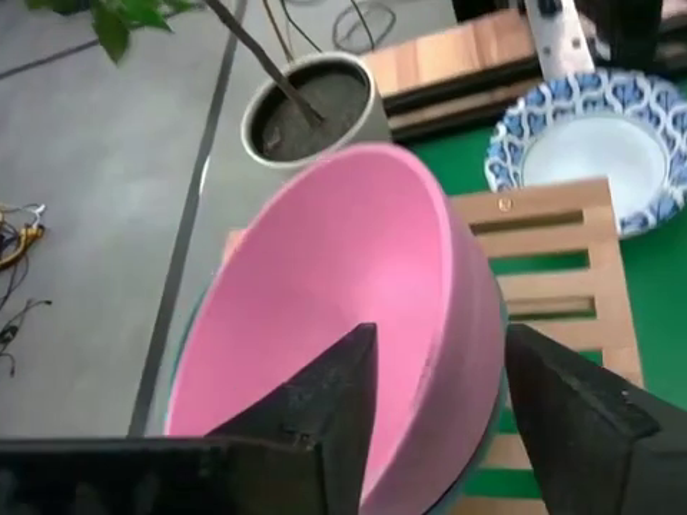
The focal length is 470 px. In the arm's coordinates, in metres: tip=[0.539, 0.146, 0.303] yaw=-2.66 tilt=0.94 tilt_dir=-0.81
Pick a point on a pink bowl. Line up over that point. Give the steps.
Pink bowl: at (359, 252)
Going straight down, the gripper lands at: (554, 476)
Gap right in the image ≈ -0.061 m
Gap up in the image ≈ 0.082 m
Image right, in the arm's axes = (cos(yaw), sin(yaw)) = (cos(-2.66), sin(-2.66)) = (-0.886, -0.463)
Image up, in the arm's axes = (-sin(yaw), cos(yaw)) = (0.463, -0.886)
Move = gap right × image right + gap up × image up = -0.061 × (-0.886, -0.463) + 0.082 × (0.463, -0.886) = (0.092, -0.044) m
Goal = tip + move = (0.539, 0.146) + (0.092, -0.044) = (0.631, 0.102) m
Length of the move = √(0.092² + (-0.044)²) = 0.102 m
Already lined up (within 0.02 m)? 0.102 ≥ 0.02, so no
